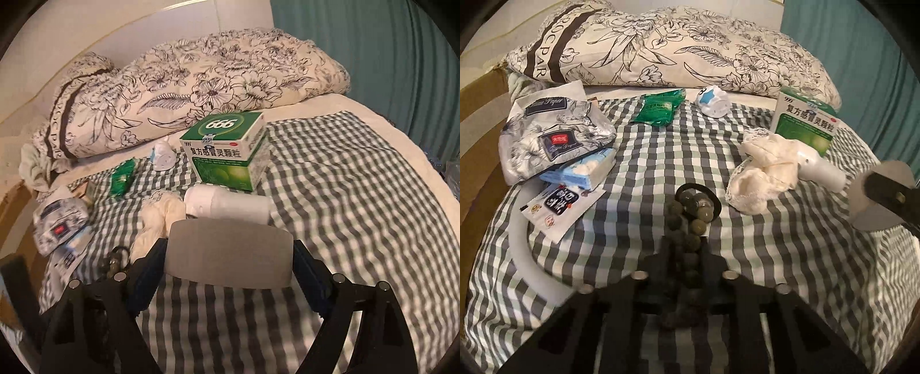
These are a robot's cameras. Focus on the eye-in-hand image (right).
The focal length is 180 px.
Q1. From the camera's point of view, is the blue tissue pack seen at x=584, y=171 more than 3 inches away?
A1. yes

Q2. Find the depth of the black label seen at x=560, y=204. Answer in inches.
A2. Roughly 4.8 inches.

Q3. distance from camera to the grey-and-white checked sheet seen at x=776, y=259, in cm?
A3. It's about 11.6 centimetres away.

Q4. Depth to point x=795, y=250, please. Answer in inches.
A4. Around 4.8 inches.

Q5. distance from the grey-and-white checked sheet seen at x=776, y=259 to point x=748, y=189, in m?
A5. Close to 0.060 metres.

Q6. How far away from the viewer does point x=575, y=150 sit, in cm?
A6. It's roughly 12.7 centimetres from the lens.

